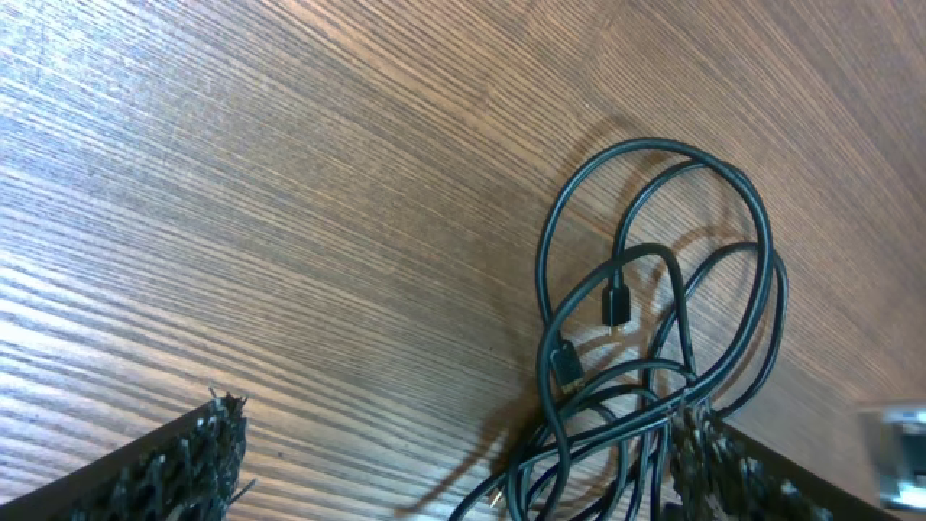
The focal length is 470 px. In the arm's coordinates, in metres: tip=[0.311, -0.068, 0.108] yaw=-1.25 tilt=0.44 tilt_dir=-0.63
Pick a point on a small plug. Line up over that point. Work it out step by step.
Small plug: pixel (565, 359)
Where the gripper would land: (361, 284)
Offset right in the picture ≈ 0.107 m
Offset up in the picture ≈ -0.050 m
Picture right, in the arm's axes = (cos(yaw), sin(yaw)) = (cos(-1.25), sin(-1.25)) = (0.315, -0.949)
Picture up, in the arm's axes = (-sin(yaw), cos(yaw)) = (0.949, 0.315)
Move = offset right × picture right + offset up × picture up = 0.107 × (0.315, -0.949) + (-0.050) × (0.949, 0.315) = (-0.014, -0.117) m
Goal = tip + move = (0.311, -0.068) + (-0.014, -0.117) = (0.297, -0.185) m
Distance to move = √((-0.014)² + (-0.117)²) = 0.118 m
Lined up to begin with (within 0.02 m)? 0.118 ≥ 0.02, so no
